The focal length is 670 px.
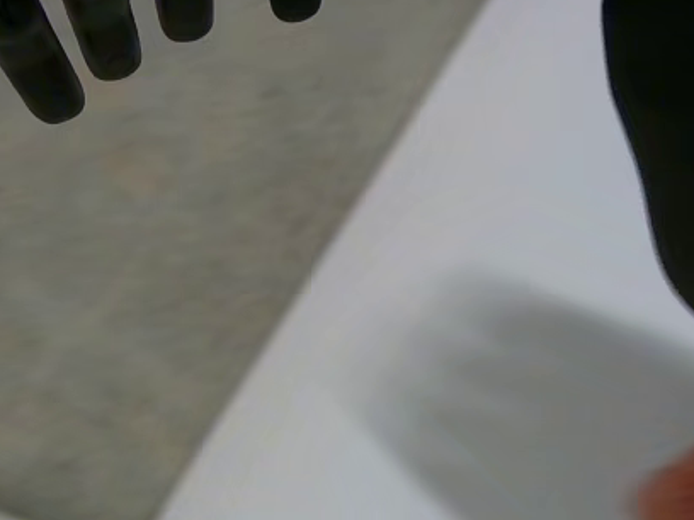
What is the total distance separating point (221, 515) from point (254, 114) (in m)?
0.28

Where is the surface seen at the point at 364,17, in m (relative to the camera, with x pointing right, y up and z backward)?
(0.012, 0.177, -0.491)

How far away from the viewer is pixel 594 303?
26.3cm

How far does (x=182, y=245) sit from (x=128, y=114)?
9.8 cm

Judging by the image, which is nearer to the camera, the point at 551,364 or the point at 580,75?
the point at 551,364

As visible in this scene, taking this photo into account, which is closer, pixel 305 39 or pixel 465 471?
pixel 465 471

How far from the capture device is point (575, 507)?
22.1 cm

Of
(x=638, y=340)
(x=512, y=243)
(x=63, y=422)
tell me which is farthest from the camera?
(x=63, y=422)

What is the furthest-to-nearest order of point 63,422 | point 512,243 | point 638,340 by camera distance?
point 63,422
point 512,243
point 638,340

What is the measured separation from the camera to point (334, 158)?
0.50m

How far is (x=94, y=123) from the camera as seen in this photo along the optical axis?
1.443ft

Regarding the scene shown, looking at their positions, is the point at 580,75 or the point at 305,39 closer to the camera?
the point at 580,75

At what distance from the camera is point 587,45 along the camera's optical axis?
1.199ft

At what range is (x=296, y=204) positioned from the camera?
0.50m

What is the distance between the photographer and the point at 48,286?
1.475 feet

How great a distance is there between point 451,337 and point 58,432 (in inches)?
12.21

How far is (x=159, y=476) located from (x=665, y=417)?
398 mm

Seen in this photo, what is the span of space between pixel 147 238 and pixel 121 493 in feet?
0.65

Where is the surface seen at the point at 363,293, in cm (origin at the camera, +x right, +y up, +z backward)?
(1.0, -2.1, -42.7)

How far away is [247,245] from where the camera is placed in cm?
49.3

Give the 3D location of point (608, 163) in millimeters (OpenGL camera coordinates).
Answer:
(115, 42, -300)

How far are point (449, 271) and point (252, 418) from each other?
7.54 inches

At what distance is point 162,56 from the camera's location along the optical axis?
1.466 ft
